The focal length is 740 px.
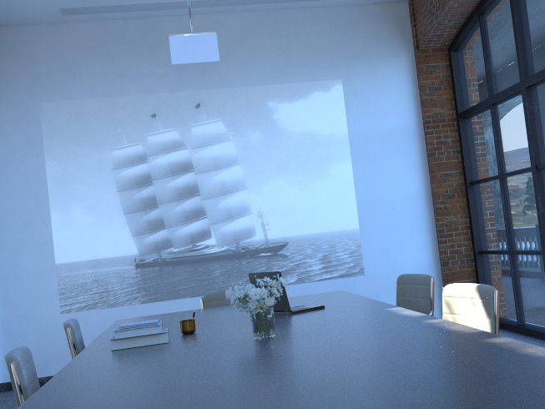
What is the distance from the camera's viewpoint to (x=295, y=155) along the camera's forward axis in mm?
8711

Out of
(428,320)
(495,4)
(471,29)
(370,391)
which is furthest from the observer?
(471,29)

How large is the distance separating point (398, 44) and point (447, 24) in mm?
791

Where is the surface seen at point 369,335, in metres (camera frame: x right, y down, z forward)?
(0.44, 0.59, 3.33)

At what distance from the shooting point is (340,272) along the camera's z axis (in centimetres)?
868

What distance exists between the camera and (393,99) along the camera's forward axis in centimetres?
888

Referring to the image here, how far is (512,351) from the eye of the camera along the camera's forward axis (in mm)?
2497

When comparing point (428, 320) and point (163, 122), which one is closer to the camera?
point (428, 320)

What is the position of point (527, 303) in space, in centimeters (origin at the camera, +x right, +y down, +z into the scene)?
(268, 104, 759)

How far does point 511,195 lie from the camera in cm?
772

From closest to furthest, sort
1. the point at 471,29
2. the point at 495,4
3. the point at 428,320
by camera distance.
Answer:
the point at 428,320, the point at 495,4, the point at 471,29

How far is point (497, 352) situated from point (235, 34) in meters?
6.81

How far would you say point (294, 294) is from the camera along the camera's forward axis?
8613 millimetres

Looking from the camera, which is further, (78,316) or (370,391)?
(78,316)

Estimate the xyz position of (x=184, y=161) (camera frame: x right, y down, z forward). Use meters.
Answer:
(-1.01, -0.49, 8.57)

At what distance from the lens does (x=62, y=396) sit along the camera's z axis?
2775 mm

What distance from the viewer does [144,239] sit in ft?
27.8

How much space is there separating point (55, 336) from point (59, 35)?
3364 millimetres

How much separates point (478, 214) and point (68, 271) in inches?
188

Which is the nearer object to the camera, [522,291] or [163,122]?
[522,291]

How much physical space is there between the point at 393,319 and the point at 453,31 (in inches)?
219

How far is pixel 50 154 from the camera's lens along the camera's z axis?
27.7ft

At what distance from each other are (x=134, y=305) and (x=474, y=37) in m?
4.88
